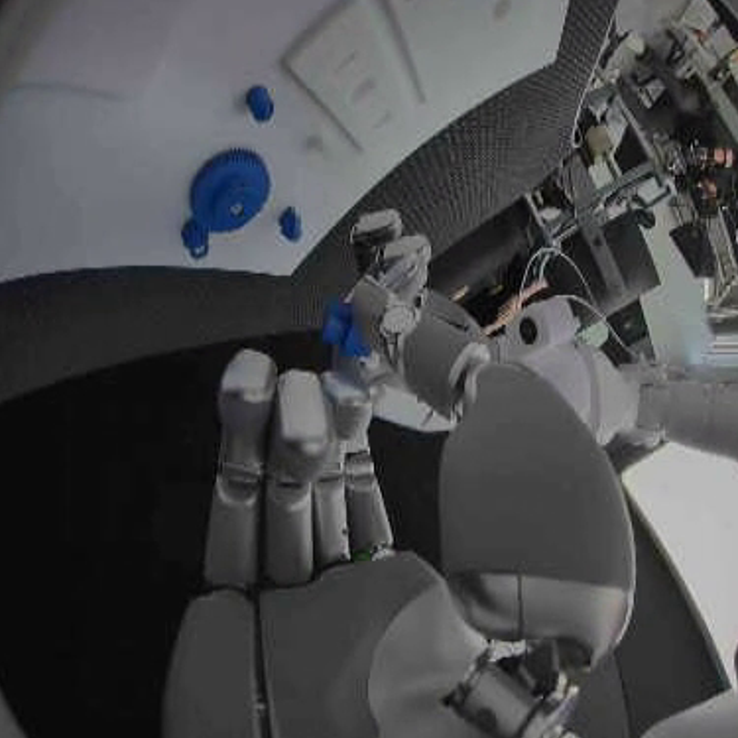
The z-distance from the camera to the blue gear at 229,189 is 6 inches.
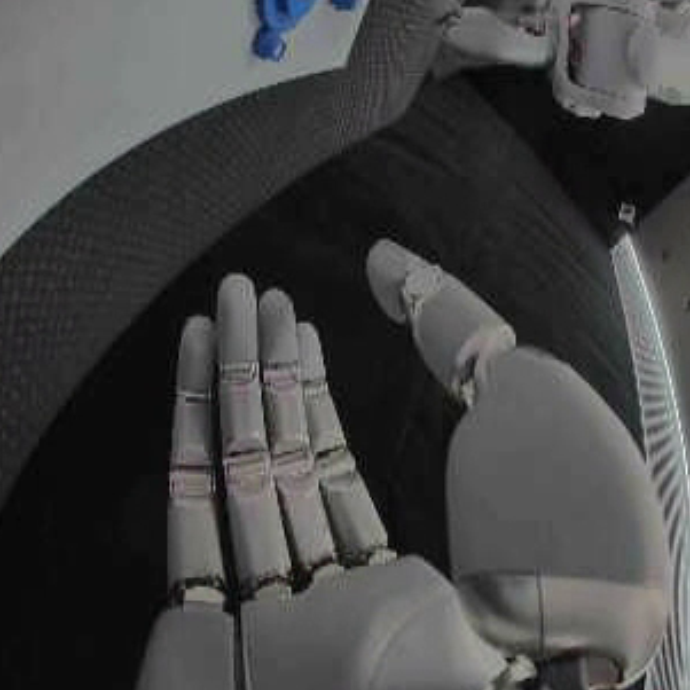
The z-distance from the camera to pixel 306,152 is 16 inches.
